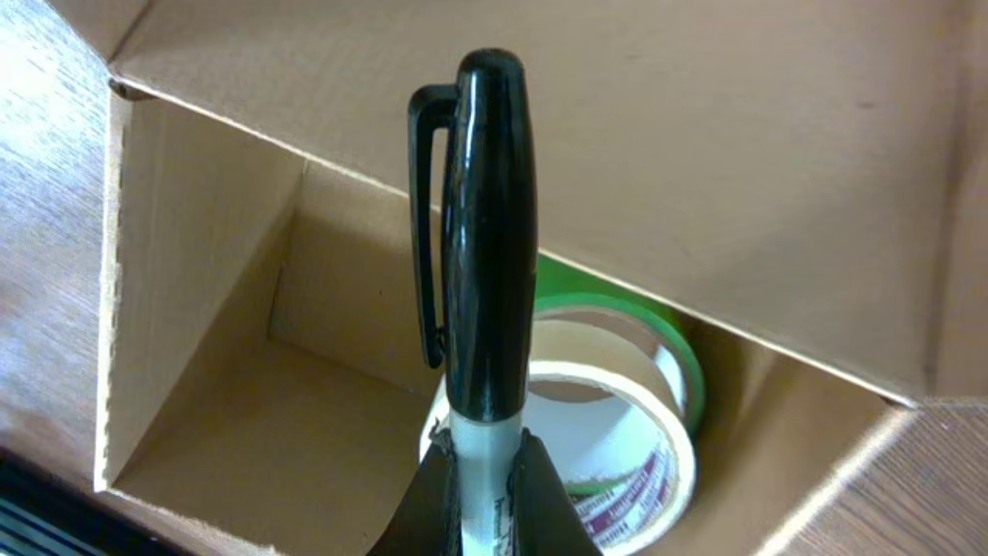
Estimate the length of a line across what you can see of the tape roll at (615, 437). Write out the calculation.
Physical size ~ 8.0 cm
Opposite edges: (546, 318), (669, 527)
Apparent size = sqrt((669 - 546)**2 + (527 - 318)**2) = 243 px
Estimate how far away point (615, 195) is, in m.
0.114
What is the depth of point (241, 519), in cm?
16.8
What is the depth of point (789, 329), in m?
0.110
